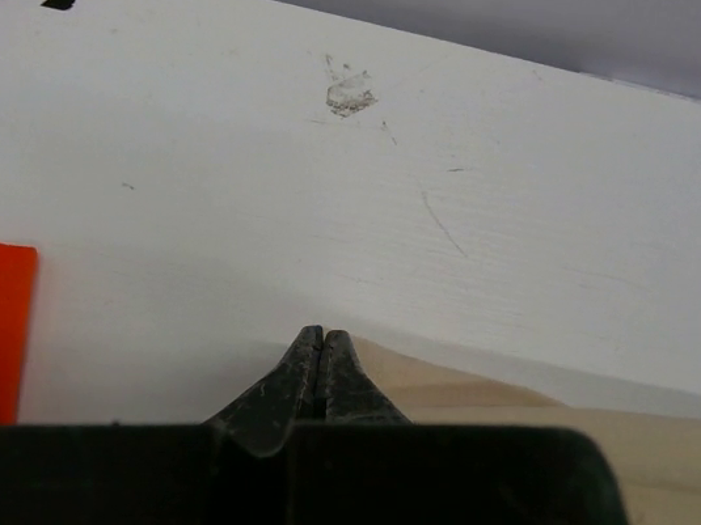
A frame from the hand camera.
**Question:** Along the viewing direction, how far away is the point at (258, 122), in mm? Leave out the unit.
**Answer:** 266

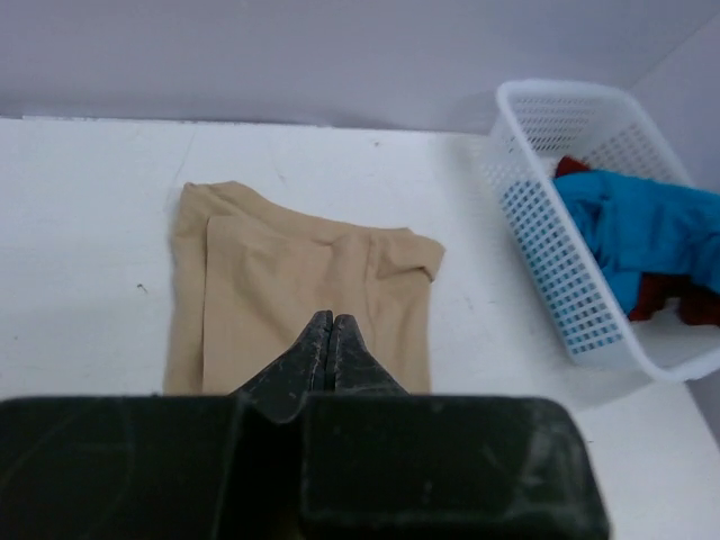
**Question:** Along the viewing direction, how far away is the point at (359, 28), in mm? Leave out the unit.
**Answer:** 393

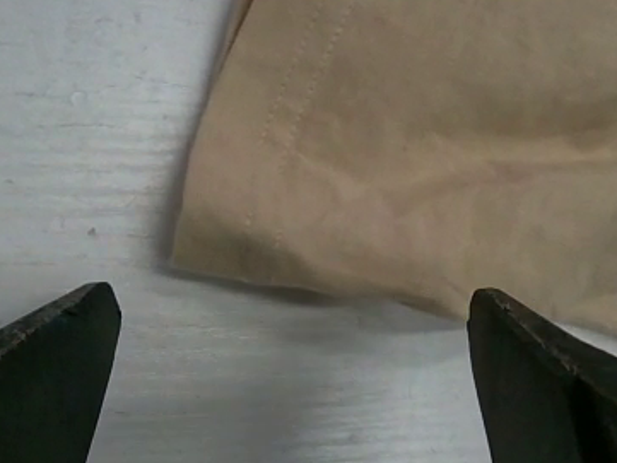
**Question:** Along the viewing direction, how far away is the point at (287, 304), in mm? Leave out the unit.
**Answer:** 179

